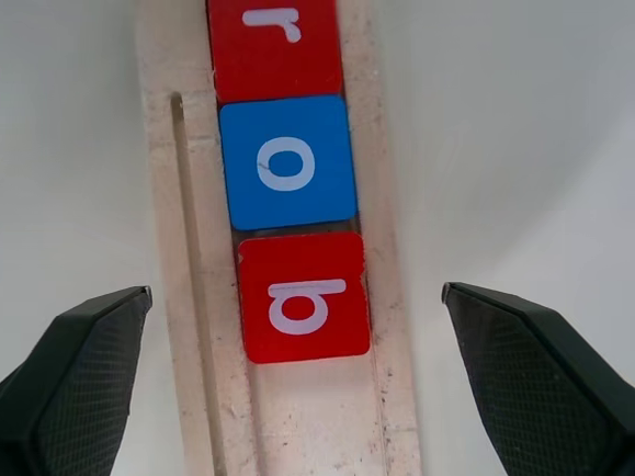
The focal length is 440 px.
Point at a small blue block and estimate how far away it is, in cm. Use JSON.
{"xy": [287, 156], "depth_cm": 10.5}
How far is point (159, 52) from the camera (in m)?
0.108
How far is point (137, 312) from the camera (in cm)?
9.5
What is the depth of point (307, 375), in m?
0.110
